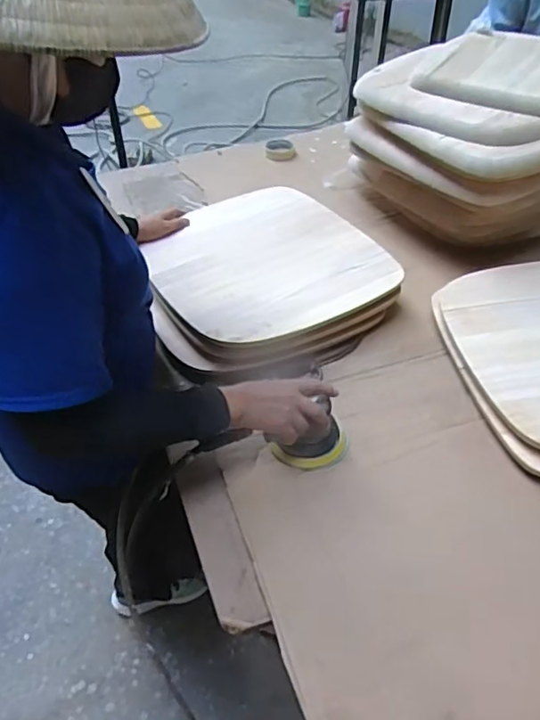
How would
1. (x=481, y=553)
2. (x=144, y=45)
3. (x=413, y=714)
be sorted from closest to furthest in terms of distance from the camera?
1. (x=144, y=45)
2. (x=413, y=714)
3. (x=481, y=553)

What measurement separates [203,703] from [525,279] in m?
1.152

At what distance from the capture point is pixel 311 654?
0.624m

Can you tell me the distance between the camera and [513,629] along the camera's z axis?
656 millimetres

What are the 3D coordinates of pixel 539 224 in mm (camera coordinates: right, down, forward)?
(588, -297, 1217)

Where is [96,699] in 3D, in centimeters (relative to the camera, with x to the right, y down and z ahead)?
(-40.2, 78.9, 129.4)

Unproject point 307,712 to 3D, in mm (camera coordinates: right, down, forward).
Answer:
(40, 371, 588)

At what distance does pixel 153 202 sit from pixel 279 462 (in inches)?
32.65

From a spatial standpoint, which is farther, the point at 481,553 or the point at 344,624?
the point at 481,553

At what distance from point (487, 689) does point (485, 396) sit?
0.399 m

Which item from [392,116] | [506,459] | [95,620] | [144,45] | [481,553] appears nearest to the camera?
[144,45]

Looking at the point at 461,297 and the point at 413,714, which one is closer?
the point at 413,714

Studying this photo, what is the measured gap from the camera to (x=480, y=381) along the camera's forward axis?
0.863 meters

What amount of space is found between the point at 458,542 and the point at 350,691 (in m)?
0.234

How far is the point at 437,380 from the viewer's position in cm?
93.2

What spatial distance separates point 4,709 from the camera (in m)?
1.277

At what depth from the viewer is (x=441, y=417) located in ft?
2.832

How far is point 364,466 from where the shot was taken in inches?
31.16

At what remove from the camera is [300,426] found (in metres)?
0.754

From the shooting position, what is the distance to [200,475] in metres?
0.810

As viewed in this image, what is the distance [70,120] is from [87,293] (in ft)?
0.719

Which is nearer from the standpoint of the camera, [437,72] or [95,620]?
[437,72]

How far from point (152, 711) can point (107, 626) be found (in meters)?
0.234
